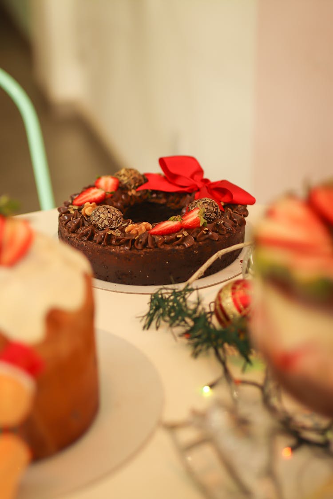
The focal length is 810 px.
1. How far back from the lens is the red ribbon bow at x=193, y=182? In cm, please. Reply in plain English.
Close to 104.7 cm.
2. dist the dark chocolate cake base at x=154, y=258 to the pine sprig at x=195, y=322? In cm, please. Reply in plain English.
My estimate is 15.2 cm.
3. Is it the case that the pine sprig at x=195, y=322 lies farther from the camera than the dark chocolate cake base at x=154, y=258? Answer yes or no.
No.
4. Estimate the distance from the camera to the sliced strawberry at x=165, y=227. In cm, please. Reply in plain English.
Roughly 92.2 cm.
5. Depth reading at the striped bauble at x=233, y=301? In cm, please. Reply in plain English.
Looks like 76.4 cm.
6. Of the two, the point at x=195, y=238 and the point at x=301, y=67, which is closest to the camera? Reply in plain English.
Looks like the point at x=195, y=238.
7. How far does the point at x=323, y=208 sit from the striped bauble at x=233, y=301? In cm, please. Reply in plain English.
Roughly 21.3 cm.
